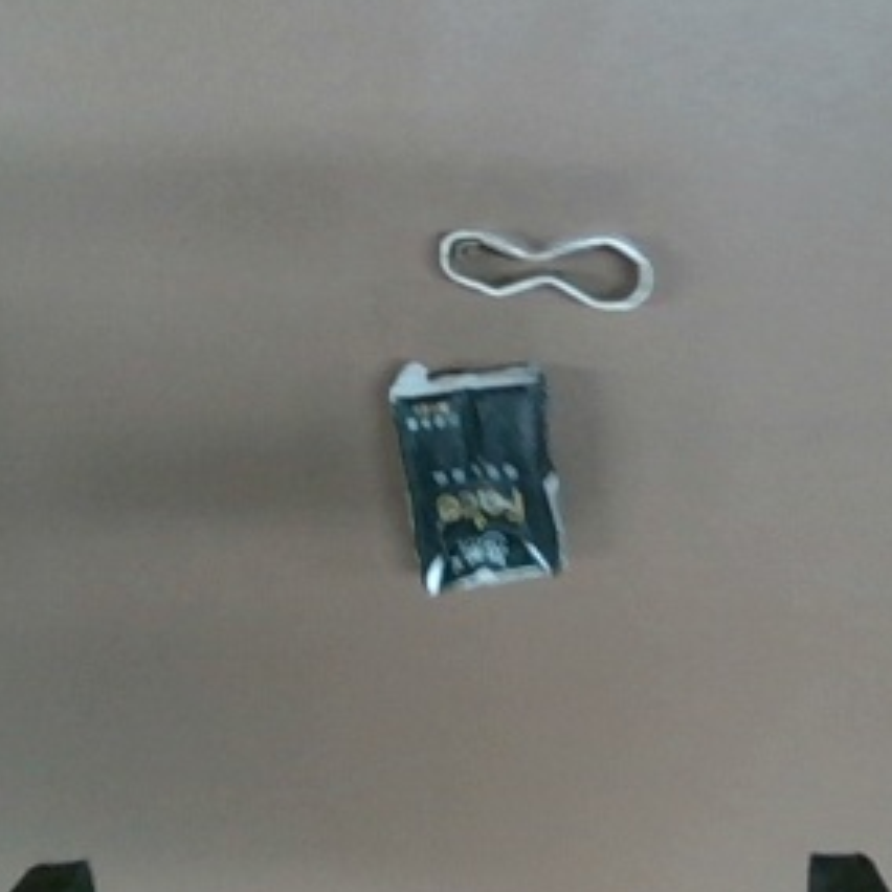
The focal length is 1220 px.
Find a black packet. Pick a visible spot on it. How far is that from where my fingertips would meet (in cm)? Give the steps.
Where the fingertips would meet: pixel (454, 881), depth ≈ 16.4 cm
Black packet: pixel (469, 425), depth ≈ 41.3 cm
Forward = object depth − fingertip depth = 41.3 − 16.4 = 24.9 cm
Right of the fingertips ≈ -1.1 cm
Down from the fingertips ≈ -6.4 cm
Straight-line distance = √(forward² + right² + down²) = √(24.9² + (-1.1)² + (-6.4)²) = 25.7 cm
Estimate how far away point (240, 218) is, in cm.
41.7
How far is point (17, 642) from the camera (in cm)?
46.6
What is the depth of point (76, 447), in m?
0.442
